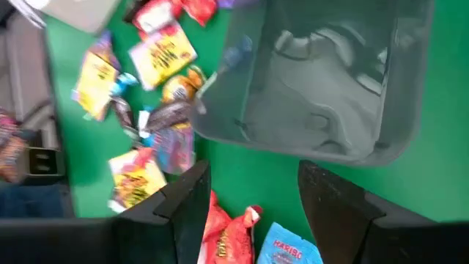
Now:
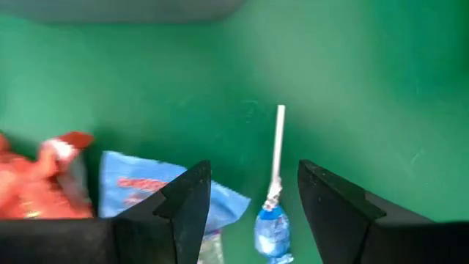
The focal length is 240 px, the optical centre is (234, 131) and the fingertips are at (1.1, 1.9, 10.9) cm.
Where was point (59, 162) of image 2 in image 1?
[252, 220]
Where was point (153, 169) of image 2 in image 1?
[296, 241]
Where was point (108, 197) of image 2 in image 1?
[265, 249]
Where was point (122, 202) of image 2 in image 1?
[272, 255]
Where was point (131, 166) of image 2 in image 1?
[285, 235]
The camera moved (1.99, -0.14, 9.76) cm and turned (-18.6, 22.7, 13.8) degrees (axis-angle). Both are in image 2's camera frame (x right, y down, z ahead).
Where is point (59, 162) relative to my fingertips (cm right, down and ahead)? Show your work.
In image 1: (252, 220)
Lens distortion: small
Corrected for the turn = (252, 220) rotated by (18.6, -22.7, -13.8) degrees = (168, 145)
Parallax in x = 168 − 59 = 109 px
Pixels from centre = 168 − 234 = -66 px
Depth = (focal length × move right − pixels from centre × move ahead) ÷ parallax = (240 × 1.99 − (-66) × 9.76) ÷ 109 = (477.6 − (-644.16)) ÷ 109 = 1121.76 ÷ 109 = 10.3 cm
Right of the camera = (x − centre x) × depth ÷ focal length = (59 − 234) × 10.3 ÷ 240 = -7.5 cm
Down from the camera = (y − centre y) × depth ÷ focal length = (162 − 131) × 10.3 ÷ 240 = 1.3 cm
From the fingertips = (right, down, depth) − fingertips = (-7.5, 1.3, 10.3) − (1.1, 1.9, 10.9) = (-8.6, -0.6, -0.6) cm
Between the fingers? no
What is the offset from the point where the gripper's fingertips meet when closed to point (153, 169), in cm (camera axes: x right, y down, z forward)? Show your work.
In image 1: (296, 241)
Lens distortion: small
Corrected for the turn = (296, 241) rotated by (18.6, -22.7, -13.8) degrees = (211, 149)
Parallax in x = 211 − 153 = 58 px
Pixels from centre = 211 − 234 = -23 px
Depth = (focal length × move right − pixels from centre × move ahead) ÷ parallax = (240 × 1.99 − (-23) × 9.76) ÷ 58 = (477.6 − (-224.48)) ÷ 58 = 702.08 ÷ 58 = 12.1 cm
Right of the camera = (x − centre x) × depth ÷ focal length = (153 − 234) × 12.1 ÷ 240 = -4.1 cm
Down from the camera = (y − centre y) × depth ÷ focal length = (169 − 131) × 12.1 ÷ 240 = 1.9 cm
From the fingertips = (right, down, depth) − fingertips = (-4.1, 1.9, 12.1) − (1.1, 1.9, 10.9) = (-5.2, 0.0, 1.2) cm
Between the fingers? no
